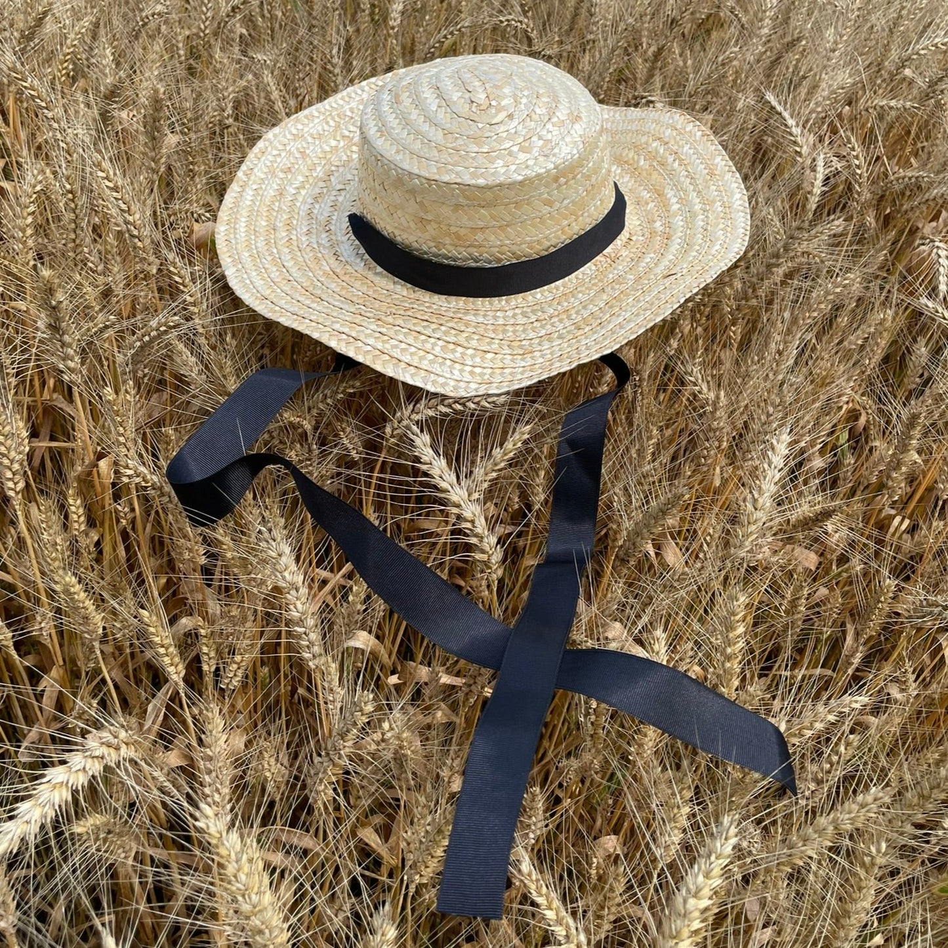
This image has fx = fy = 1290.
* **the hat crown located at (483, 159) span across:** 17 cm
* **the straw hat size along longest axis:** 37 cm
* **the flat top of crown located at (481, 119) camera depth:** 86 cm
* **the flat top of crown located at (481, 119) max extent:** 16 cm
